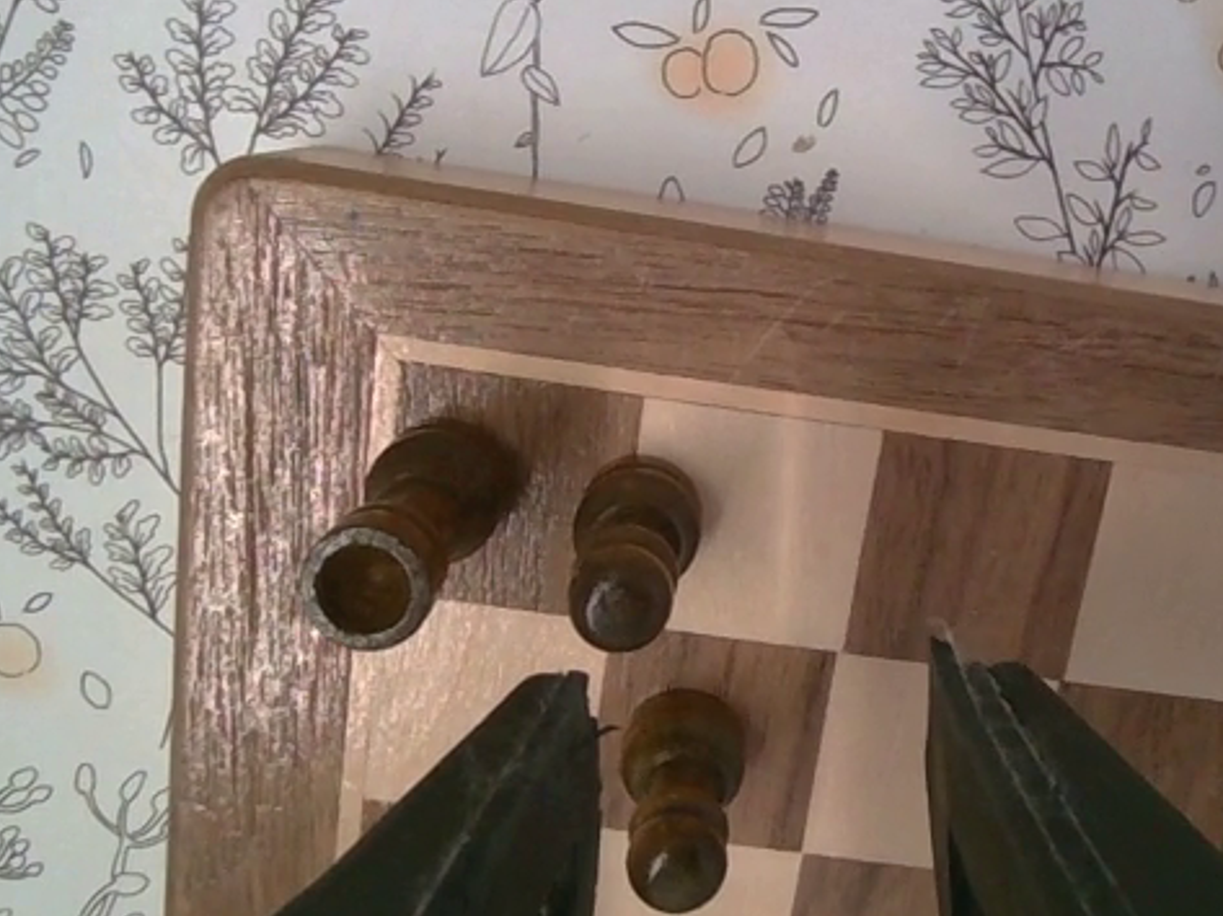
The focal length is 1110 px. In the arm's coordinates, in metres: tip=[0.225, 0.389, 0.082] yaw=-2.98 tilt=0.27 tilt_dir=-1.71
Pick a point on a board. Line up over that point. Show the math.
Board: at (1007, 448)
Going straight down, the gripper lands at: (762, 536)
Gap right in the image ~ 0.031 m
Gap up in the image ~ 0.011 m
Image right, in the arm's axes = (cos(yaw), sin(yaw)) = (cos(-2.98), sin(-2.98)) = (-0.987, -0.161)
Image up, in the arm's axes = (-sin(yaw), cos(yaw)) = (0.161, -0.987)
Move = gap right * image right + gap up * image up = 0.031 * (-0.987, -0.161) + 0.011 * (0.161, -0.987) = (-0.029, -0.016) m
Goal = tip + move = (0.225, 0.389) + (-0.029, -0.016) = (0.196, 0.373) m
Distance to move = sqrt((-0.029)**2 + (-0.016)**2) = 0.033 m
Lined up already (within 0.02 m)? 0.033 >= 0.02, so no
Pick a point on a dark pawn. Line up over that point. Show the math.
Dark pawn: at (443, 479)
Going straight down, the gripper lands at: (762, 536)
Gap right in the image ~ -0.037 m
Gap up in the image ~ 0.012 m
Image right, in the arm's axes = (cos(yaw), sin(yaw)) = (cos(-2.98), sin(-2.98)) = (-0.987, -0.161)
Image up, in the arm's axes = (-sin(yaw), cos(yaw)) = (0.161, -0.987)
Move = gap right * image right + gap up * image up = -0.037 * (-0.987, -0.161) + 0.012 * (0.161, -0.987) = (0.038, -0.006) m
Goal = tip + move = (0.225, 0.389) + (0.038, -0.006) = (0.263, 0.383) m
Distance to move = sqrt(0.038**2 + (-0.006)**2) = 0.038 m
Lined up already (within 0.02 m)? 0.038 >= 0.02, so no
